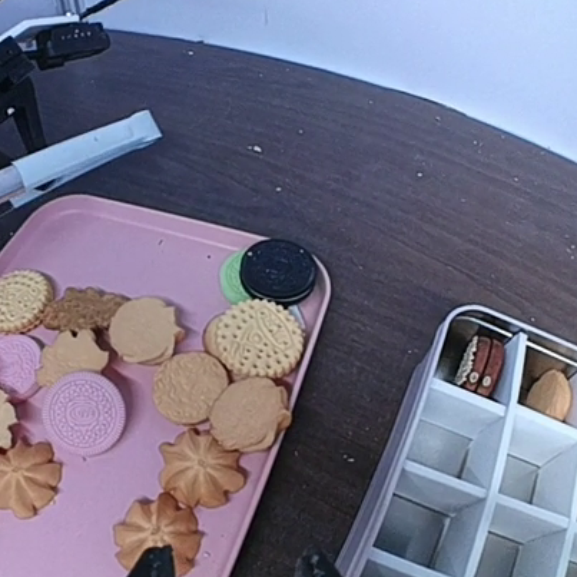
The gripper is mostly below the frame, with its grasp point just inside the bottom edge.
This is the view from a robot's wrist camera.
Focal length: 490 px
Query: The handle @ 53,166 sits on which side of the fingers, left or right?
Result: Left
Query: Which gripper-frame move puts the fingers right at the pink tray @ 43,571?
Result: Left 91 millimetres, down 114 millimetres, forward 71 millimetres
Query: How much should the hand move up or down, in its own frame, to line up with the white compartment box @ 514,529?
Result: Down 80 millimetres
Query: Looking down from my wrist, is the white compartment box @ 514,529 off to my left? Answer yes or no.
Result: No
